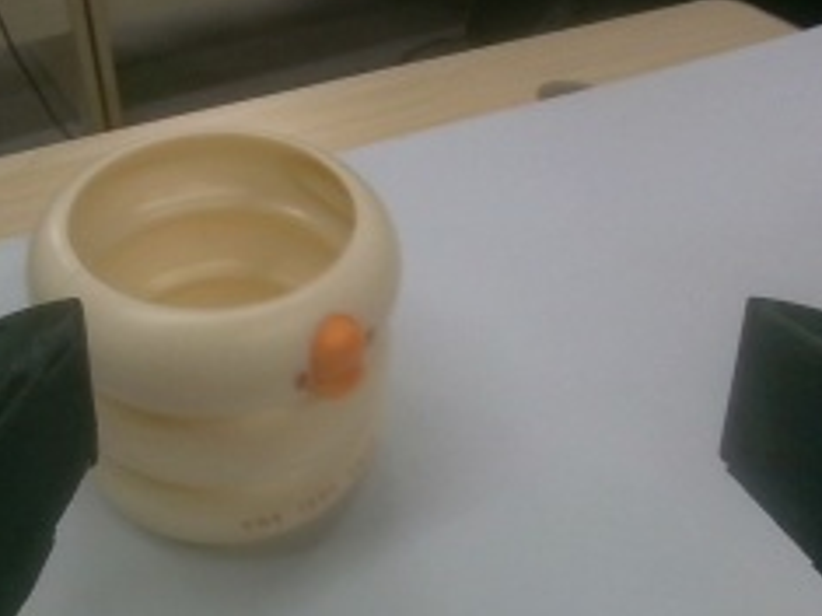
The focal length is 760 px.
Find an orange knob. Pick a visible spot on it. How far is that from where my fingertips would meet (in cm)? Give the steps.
Where the fingertips would meet: at (397, 337), depth ≈ 11.4 cm
Orange knob: at (337, 355), depth ≈ 18.7 cm
Ahead = object depth - fingertip depth = 18.7 - 11.4 = 7.3 cm
Right of the fingertips ≈ -0.9 cm
Down from the fingertips ≈ 0.9 cm
Distance = √(ahead² + right² + down²) = √(7.3² + (-0.9)² + 0.9²) = 7.4 cm
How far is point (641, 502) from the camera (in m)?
0.261
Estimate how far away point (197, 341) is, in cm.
18.3
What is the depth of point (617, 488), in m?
0.265
